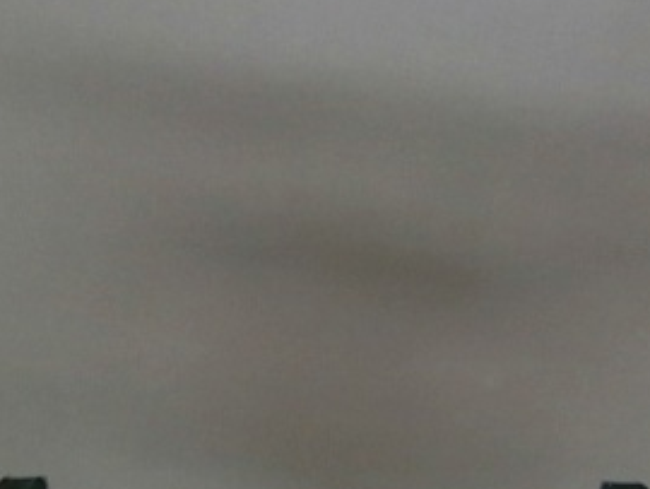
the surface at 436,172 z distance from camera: 57 centimetres
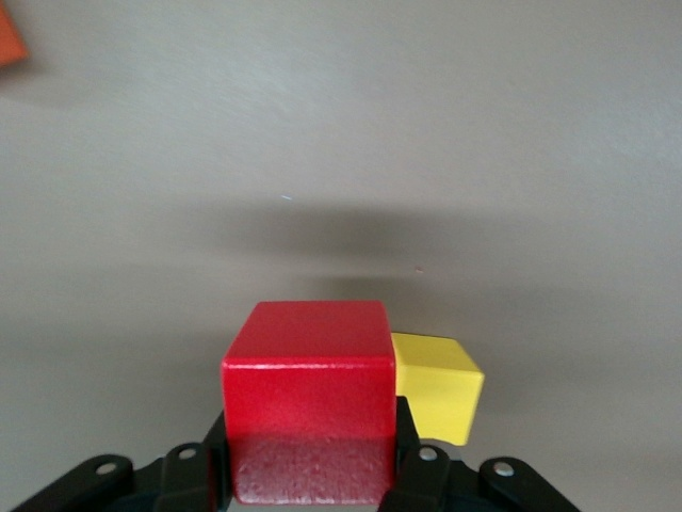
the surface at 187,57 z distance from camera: 23 centimetres
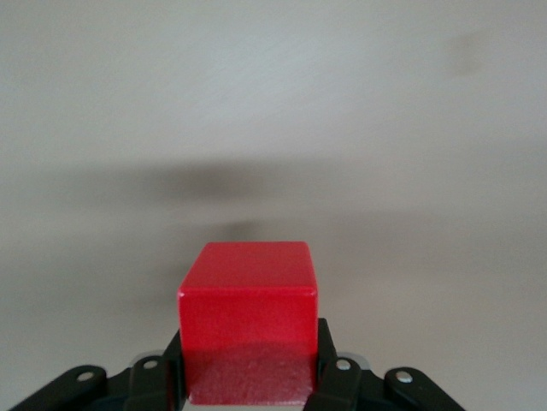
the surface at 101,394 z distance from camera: 11 centimetres
